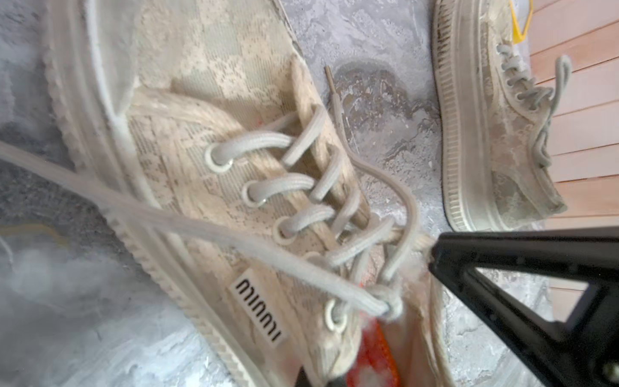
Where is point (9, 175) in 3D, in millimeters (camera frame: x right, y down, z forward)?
(-103, -6, 103)

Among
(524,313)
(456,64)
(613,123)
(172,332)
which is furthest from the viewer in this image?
(613,123)

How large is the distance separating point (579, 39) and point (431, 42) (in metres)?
0.426

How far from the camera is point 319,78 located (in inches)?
7.59

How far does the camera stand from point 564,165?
53.0 centimetres

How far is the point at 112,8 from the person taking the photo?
0.296 ft

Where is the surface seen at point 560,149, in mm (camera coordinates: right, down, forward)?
(475, -76, 532)

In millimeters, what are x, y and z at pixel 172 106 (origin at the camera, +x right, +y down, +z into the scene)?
(-43, -25, 93)

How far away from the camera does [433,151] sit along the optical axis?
271 millimetres

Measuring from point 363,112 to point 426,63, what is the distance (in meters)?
0.109

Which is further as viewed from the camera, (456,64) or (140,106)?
(456,64)

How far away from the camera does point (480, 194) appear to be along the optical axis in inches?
9.90

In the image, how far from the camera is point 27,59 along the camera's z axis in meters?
0.110

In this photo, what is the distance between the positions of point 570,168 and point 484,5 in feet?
1.463

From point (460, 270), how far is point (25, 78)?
179 mm

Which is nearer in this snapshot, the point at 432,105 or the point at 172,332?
the point at 172,332

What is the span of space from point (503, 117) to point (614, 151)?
0.433 metres

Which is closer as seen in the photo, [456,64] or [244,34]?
[244,34]

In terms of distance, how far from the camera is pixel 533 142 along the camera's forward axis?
23.0 cm

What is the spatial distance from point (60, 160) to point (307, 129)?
93 mm

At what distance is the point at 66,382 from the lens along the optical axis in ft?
0.345

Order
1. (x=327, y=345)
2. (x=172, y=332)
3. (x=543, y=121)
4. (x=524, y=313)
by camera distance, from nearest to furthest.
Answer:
1. (x=327, y=345)
2. (x=524, y=313)
3. (x=172, y=332)
4. (x=543, y=121)

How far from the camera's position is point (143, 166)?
88 mm
